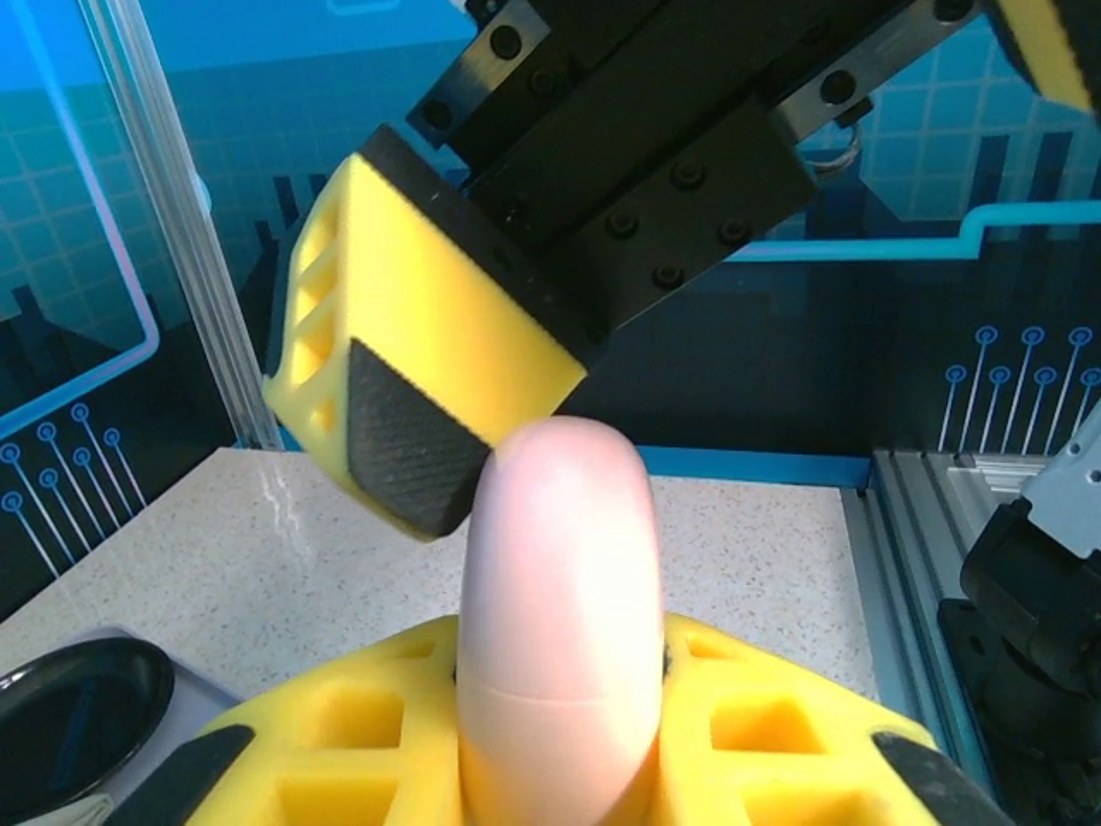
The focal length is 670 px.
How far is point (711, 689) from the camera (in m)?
0.07
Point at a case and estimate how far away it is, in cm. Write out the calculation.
Position in the image: (563, 603)
Edges: (460, 621), (663, 621)
Apparent size = 663 - 460 = 203 px
True size: about 1.9 cm
Depth = focal length * true size / apparent size = 670 * 1.9 / 203 = 6.3 cm
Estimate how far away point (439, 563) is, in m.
0.59
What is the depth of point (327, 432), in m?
0.08
